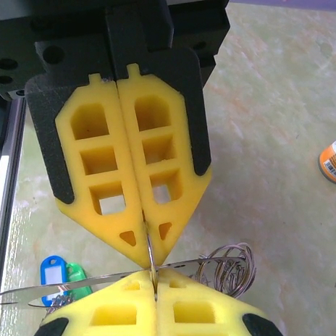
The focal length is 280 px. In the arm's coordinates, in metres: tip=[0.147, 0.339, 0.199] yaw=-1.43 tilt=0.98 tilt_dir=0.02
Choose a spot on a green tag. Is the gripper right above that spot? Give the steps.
Green tag: pixel (78, 279)
Spot straight below the gripper: (121, 320)
Gap right in the picture ≈ -0.041 m
Gap up in the picture ≈ 0.034 m
Picture right, in the arm's axes = (cos(yaw), sin(yaw)) = (cos(-1.43), sin(-1.43)) = (0.140, -0.990)
Picture up, in the arm's axes = (-sin(yaw), cos(yaw)) = (0.990, 0.140)
Move = gap right × picture right + gap up × picture up = -0.041 × (0.140, -0.990) + 0.034 × (0.990, 0.140) = (0.028, 0.045) m
Goal = tip + move = (0.147, 0.339) + (0.028, 0.045) = (0.175, 0.384) m
Distance to move = √(0.028² + 0.045²) = 0.053 m
Lined up (within 0.02 m)? 0.053 ≥ 0.02, so no
